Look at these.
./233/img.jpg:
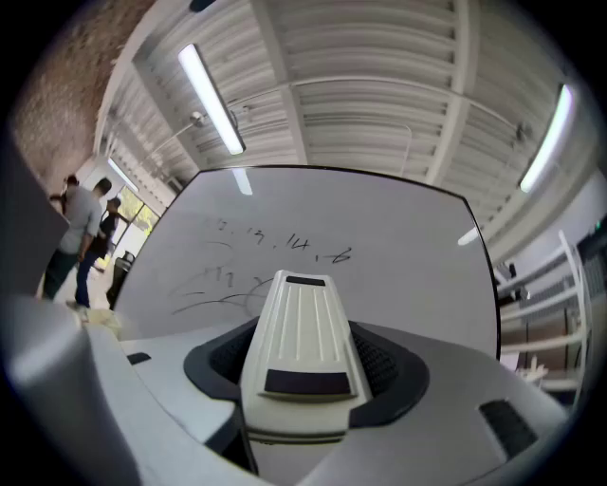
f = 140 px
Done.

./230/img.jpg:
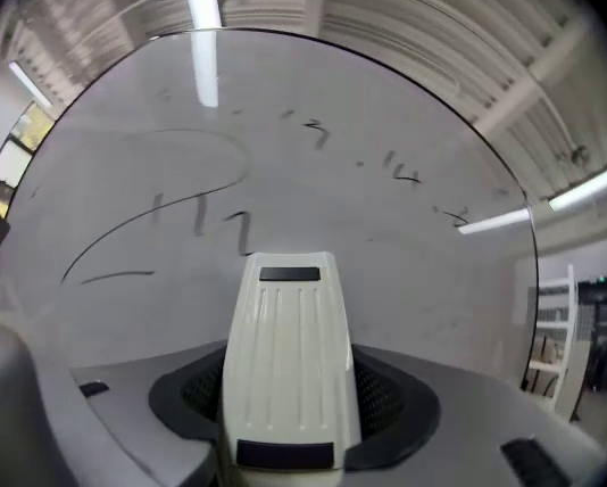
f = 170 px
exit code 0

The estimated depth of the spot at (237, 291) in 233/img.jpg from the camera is 10 inches.
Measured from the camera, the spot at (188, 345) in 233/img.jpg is 8 inches away.
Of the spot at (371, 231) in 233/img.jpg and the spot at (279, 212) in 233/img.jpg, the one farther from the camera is the spot at (279, 212) in 233/img.jpg.
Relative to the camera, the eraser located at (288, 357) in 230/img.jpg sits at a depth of 3 inches.
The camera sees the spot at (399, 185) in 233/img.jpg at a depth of 16 inches.
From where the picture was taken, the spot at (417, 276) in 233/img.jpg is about 10 inches away.
